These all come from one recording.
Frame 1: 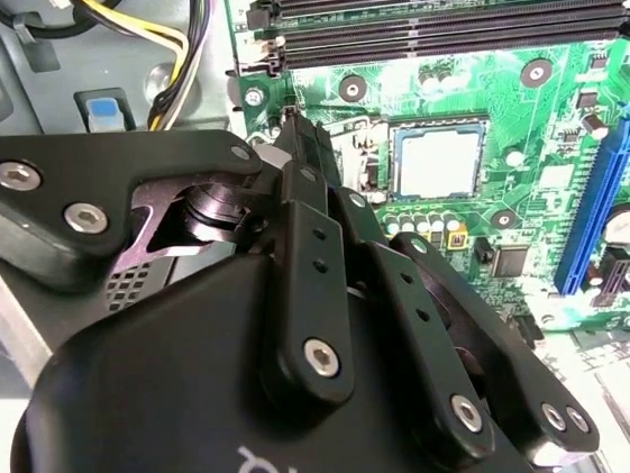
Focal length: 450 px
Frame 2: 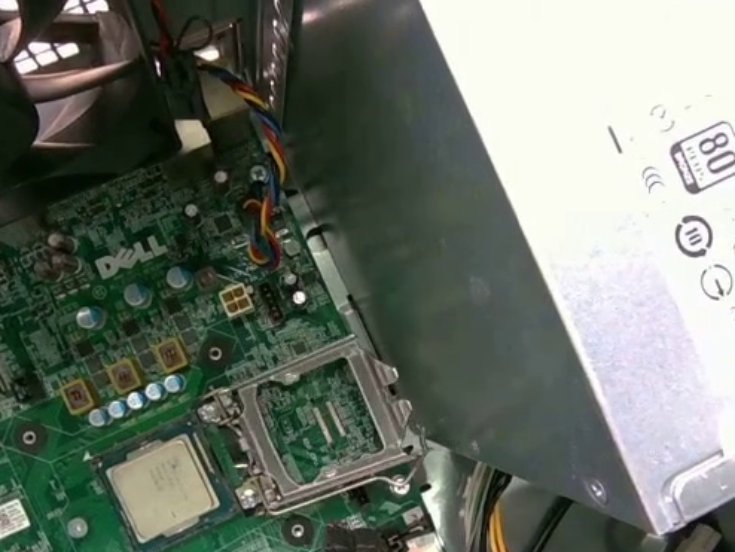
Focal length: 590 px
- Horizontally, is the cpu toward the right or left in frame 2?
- Left
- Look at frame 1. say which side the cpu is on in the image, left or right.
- Right
